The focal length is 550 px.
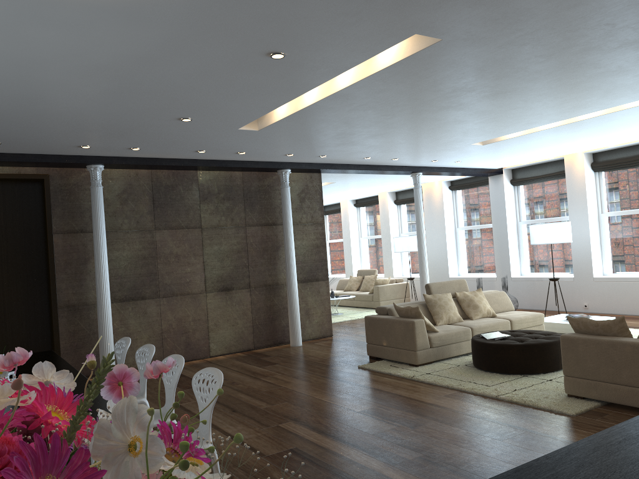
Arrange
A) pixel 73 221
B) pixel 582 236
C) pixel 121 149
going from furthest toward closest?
pixel 582 236 > pixel 73 221 > pixel 121 149

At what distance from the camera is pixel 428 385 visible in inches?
234

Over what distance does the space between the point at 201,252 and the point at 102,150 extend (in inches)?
86.5

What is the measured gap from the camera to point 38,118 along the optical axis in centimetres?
538

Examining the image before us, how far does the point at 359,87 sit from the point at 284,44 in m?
1.33

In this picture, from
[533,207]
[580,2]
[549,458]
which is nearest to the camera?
[549,458]

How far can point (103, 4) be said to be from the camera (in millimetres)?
3131

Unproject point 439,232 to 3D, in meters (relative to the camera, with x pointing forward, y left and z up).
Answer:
(13.52, -2.92, 0.18)

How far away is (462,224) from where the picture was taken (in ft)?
43.9

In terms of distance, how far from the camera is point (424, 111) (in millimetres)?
6201

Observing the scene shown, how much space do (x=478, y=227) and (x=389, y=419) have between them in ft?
29.0

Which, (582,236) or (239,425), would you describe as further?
(582,236)

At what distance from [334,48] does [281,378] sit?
4131 mm

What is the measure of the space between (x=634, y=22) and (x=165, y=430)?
455 cm

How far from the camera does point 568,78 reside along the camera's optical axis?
5.31 meters

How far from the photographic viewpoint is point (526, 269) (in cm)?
1186

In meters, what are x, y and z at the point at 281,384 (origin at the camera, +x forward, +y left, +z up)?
(6.44, 0.45, -1.69)

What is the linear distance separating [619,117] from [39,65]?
270 inches

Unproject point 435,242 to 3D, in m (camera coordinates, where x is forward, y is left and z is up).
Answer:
(13.64, -2.85, -0.07)

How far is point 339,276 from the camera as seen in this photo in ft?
57.6

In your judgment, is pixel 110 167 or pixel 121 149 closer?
pixel 121 149

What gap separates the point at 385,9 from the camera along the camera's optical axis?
11.4ft
